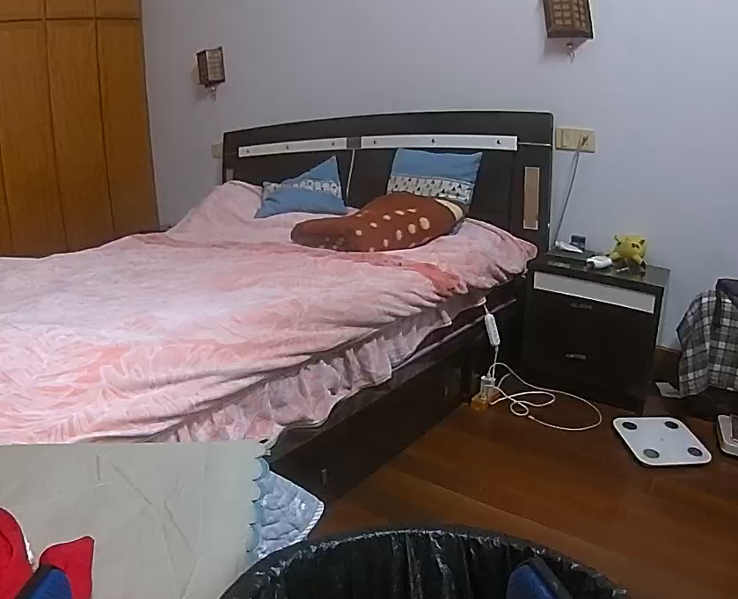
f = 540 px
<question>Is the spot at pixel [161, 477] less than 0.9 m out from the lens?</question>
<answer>Yes.</answer>
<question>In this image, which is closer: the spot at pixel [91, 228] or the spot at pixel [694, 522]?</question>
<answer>Looks like the spot at pixel [694, 522].</answer>
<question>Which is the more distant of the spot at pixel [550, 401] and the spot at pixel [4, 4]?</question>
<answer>The farther one is the spot at pixel [4, 4].</answer>
